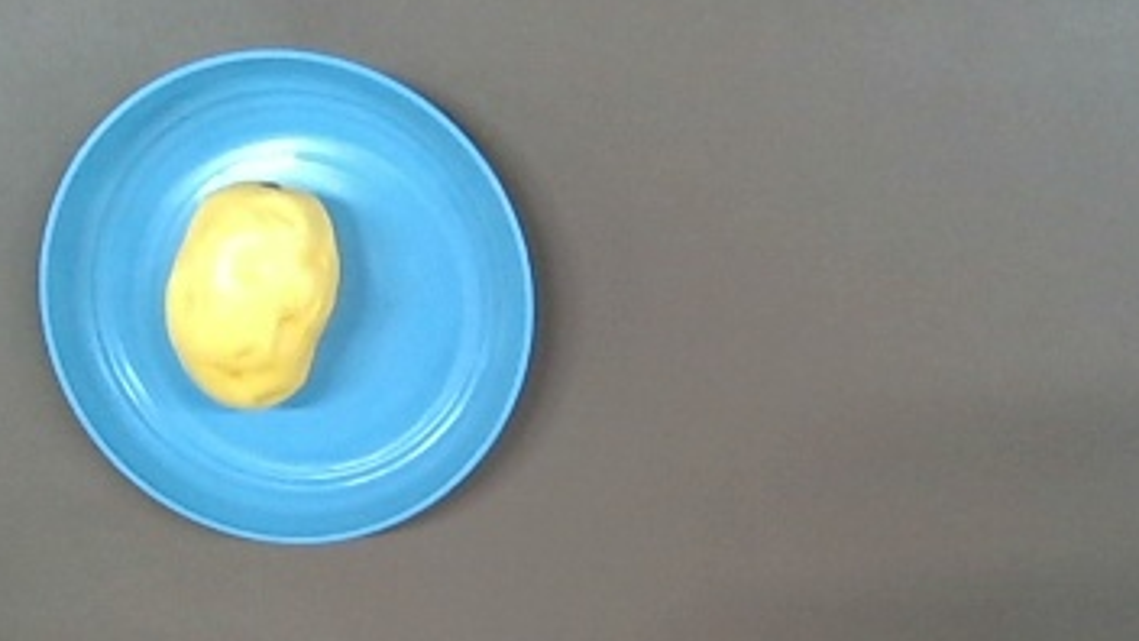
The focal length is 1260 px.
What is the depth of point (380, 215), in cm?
51.8
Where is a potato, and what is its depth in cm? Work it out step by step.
Location: (254, 296)
Edges: (216, 398), (286, 189)
Size in pixels = √((286 − 216)² + (398 − 189)²) = 220 px
True size ≈ 8.6 cm
Distance from the camera = focal length × true size ÷ size in pixels = 1260 × 8.6 ÷ 220 = 49.3 cm
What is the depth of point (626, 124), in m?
0.513
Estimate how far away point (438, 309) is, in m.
0.527
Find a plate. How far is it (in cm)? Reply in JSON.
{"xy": [428, 341], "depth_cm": 53.1}
